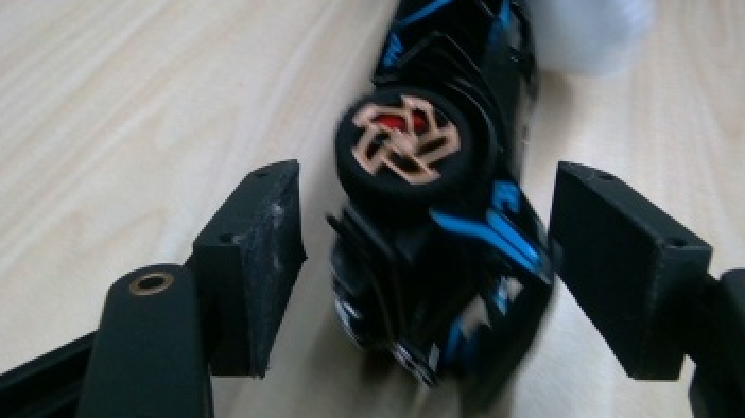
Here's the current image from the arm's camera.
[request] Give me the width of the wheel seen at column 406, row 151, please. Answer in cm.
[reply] about 2.4 cm
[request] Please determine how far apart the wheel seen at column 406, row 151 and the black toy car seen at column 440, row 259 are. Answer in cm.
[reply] about 2.0 cm
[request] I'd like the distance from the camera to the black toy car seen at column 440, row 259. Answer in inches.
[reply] about 3.1 in
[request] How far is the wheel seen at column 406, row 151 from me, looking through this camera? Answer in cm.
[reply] about 8.1 cm
